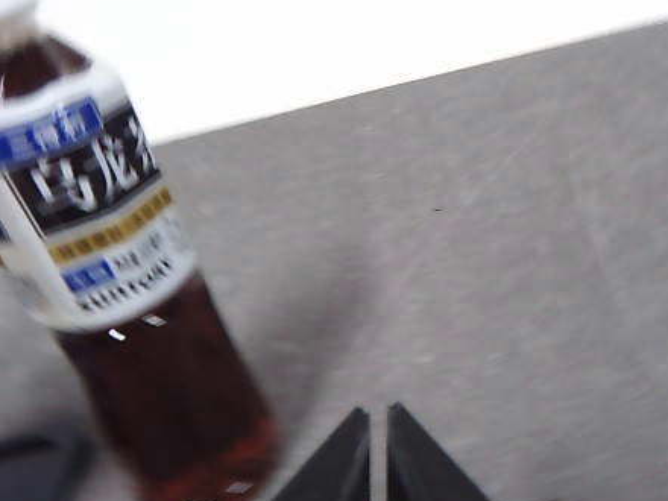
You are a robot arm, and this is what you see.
[request] Are you pointing at the dark bottle at <40, 149> closely enough that the miss is under 2 inches? (yes/no)
[reply] no
